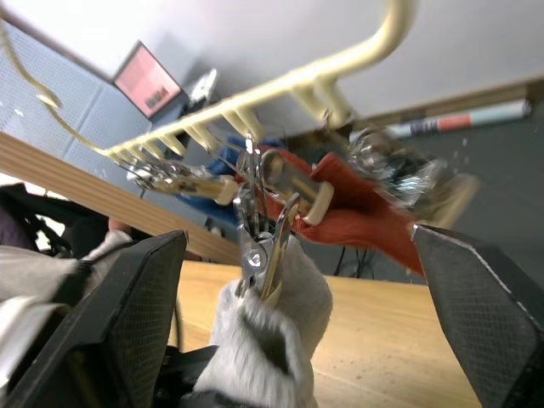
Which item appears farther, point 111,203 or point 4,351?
point 111,203

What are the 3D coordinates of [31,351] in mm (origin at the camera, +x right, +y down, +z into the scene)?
(-100, 62, 135)

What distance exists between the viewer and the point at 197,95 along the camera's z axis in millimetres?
1150

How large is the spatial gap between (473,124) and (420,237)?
1150mm

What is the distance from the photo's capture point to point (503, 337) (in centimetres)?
6.5

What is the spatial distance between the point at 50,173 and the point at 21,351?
41.0 cm

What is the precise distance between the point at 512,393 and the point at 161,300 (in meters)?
0.078

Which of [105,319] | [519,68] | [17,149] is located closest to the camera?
[105,319]

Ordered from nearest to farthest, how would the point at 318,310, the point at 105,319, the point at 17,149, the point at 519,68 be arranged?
1. the point at 105,319
2. the point at 318,310
3. the point at 17,149
4. the point at 519,68

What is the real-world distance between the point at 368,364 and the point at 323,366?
50mm

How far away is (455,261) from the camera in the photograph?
81 mm

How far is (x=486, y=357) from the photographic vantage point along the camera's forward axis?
0.231 feet

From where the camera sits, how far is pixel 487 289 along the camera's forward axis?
2.74 inches

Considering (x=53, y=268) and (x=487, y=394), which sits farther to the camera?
(x=53, y=268)

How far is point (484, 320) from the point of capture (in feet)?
0.231

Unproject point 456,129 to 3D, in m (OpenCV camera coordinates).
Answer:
(0.612, -0.238, 1.087)

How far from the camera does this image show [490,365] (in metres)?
0.069

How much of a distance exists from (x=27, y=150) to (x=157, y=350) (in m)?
0.499

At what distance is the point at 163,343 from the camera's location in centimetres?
8.4

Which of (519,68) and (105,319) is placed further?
(519,68)

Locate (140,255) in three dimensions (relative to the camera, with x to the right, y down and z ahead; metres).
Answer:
(-0.031, 0.013, 0.077)

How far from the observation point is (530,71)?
2.969 feet
